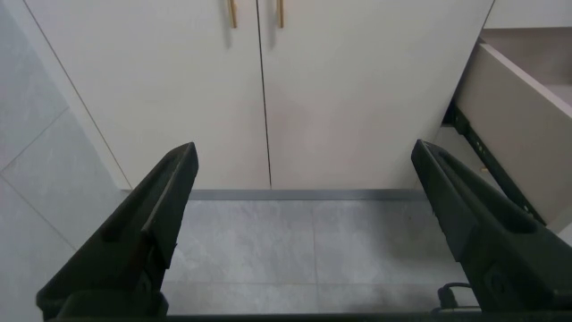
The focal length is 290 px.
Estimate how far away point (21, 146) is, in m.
0.53
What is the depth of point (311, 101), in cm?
63.7
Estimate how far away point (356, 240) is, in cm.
86.1
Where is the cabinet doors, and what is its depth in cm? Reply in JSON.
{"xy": [267, 89], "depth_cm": 61.4}
